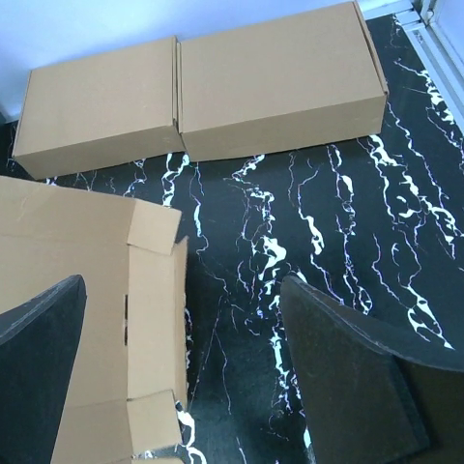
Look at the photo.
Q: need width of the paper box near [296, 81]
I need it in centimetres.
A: about 25.8 cm
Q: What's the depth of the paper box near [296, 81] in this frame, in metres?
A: about 0.490 m
